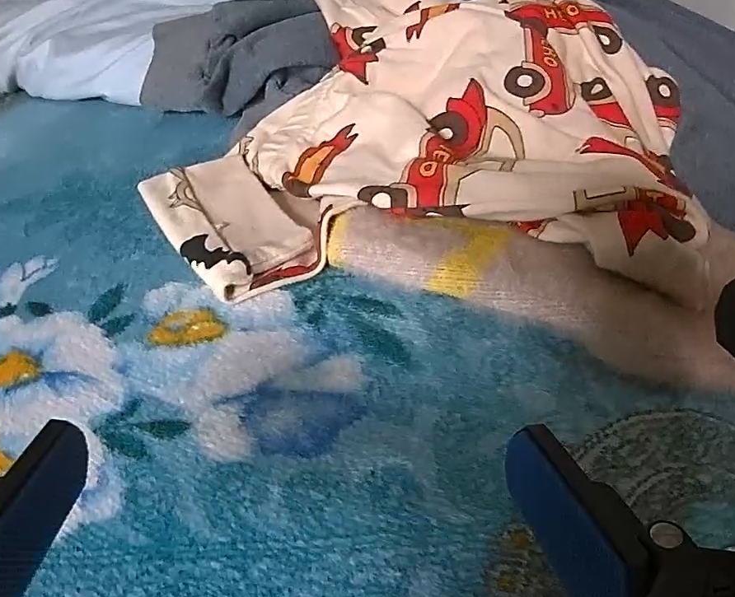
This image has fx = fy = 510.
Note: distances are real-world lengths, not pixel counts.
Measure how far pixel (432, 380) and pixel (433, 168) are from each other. About 3.4 inches.
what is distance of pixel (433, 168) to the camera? About 8.1 inches.
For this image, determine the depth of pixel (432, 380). About 6.7 inches.
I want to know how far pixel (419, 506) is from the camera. About 5.4 inches.
